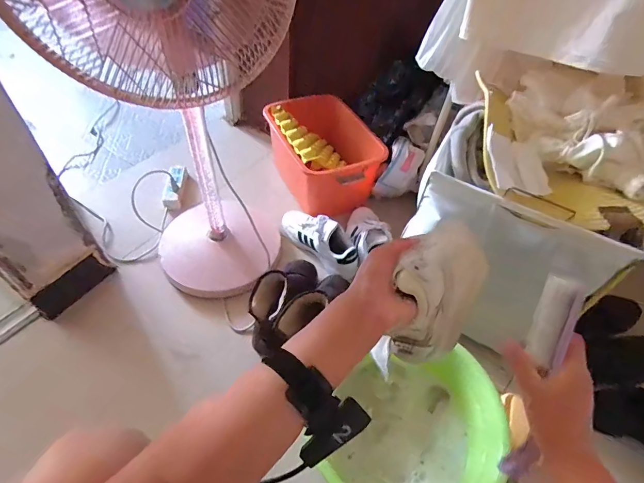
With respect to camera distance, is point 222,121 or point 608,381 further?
point 222,121

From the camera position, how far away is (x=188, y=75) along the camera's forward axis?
53.3cm

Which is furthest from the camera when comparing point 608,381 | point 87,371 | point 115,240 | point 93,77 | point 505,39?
point 115,240

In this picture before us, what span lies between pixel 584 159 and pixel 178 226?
0.953 m

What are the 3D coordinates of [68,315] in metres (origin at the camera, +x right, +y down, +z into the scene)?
(-0.621, 0.181, 0.901)

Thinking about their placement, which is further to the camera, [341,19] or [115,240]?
[341,19]

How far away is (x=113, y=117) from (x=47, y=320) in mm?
836

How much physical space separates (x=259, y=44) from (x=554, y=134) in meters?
0.555

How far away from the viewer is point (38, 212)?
753 millimetres

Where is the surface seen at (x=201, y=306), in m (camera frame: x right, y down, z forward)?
(-0.308, 0.167, 0.940)

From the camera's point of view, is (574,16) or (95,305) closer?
(574,16)

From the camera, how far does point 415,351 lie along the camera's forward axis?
48.6 cm

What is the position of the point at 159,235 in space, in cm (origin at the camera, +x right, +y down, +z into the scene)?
(-46.8, -1.7, 105.8)

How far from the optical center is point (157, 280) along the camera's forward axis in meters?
0.953

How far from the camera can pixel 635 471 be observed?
75.7 cm

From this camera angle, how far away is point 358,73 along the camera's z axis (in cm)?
141.4

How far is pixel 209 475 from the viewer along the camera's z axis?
27.5 centimetres

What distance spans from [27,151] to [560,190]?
96.4 centimetres

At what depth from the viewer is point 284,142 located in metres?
1.085

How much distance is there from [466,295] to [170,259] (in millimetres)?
807

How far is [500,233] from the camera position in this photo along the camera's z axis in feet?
2.138

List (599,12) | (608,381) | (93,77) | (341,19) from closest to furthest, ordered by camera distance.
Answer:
(93,77) < (599,12) < (608,381) < (341,19)

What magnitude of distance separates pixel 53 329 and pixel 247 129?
955 millimetres
